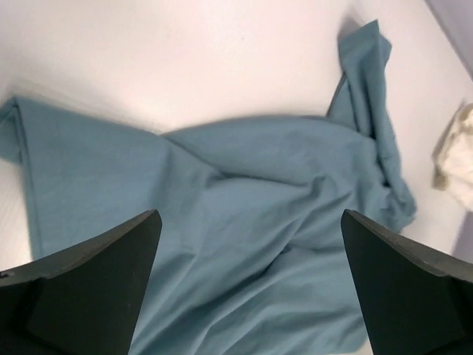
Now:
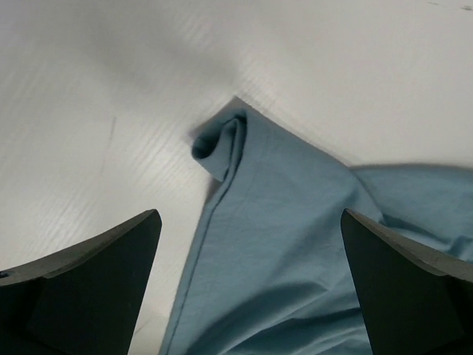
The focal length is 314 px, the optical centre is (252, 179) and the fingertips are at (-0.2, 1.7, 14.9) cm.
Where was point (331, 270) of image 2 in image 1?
[185, 230]
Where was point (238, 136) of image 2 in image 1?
[18, 121]
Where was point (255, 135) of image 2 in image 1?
[35, 117]
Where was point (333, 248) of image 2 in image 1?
[175, 208]
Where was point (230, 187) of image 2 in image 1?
[32, 169]
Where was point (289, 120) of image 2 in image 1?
[71, 103]
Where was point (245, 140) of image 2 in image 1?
[23, 123]
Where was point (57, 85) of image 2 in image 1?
out of view
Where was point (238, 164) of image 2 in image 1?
[28, 144]
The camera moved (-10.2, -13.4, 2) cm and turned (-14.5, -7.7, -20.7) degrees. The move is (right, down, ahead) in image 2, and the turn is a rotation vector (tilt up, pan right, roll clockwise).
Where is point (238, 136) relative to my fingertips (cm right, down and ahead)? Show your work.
In image 1: (18, 121)
Lens distortion: small
Corrected for the turn = (18, 121) rotated by (14.5, 7.7, 20.7) degrees = (105, -34)
Disparity in y = -34 - 136 = -170 px
Pixels from centre = -34 - 179 = -213 px
Depth = (focal length * move down - pixels from centre * move ahead) / disparity = (314 * (-13.4) - (-213) * 2) / (-170) = (-4207.6 - (-426)) / (-170) = -3781.6 / (-170) = 22.2 cm
Right of the camera = (x - centre x) * depth / focal length = (238 - 252) * 22.2 / 314 = -1.0 cm
Down from the camera = (y - centre y) * depth / focal length = (136 - 179) * 22.2 / 314 = -3.0 cm
Offset = (right, down, depth) - fingertips = (-1.0, -3.0, 22.2) - (-0.2, 1.7, 14.9) = (-0.8, -4.7, 7.3) cm
Is that point where the fingertips would close? no
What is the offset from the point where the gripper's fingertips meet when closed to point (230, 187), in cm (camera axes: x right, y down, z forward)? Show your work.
In image 1: (32, 169)
Lens distortion: small
Corrected for the turn = (32, 169) rotated by (14.5, 7.7, 20.7) degrees = (108, 22)
Disparity in y = 22 - 187 = -165 px
Pixels from centre = 22 - 179 = -157 px
Depth = (focal length * move down - pixels from centre * move ahead) / disparity = (314 * (-13.4) - (-157) * 2) / (-165) = (-4207.6 - (-314)) / (-165) = -3893.6 / (-165) = 23.6 cm
Right of the camera = (x - centre x) * depth / focal length = (230 - 252) * 23.6 / 314 = -1.7 cm
Down from the camera = (y - centre y) * depth / focal length = (187 - 179) * 23.6 / 314 = 0.6 cm
Offset = (right, down, depth) - fingertips = (-1.7, 0.6, 23.6) - (-0.2, 1.7, 14.9) = (-1.5, -1.1, 8.7) cm
Is that point where the fingertips would close? no
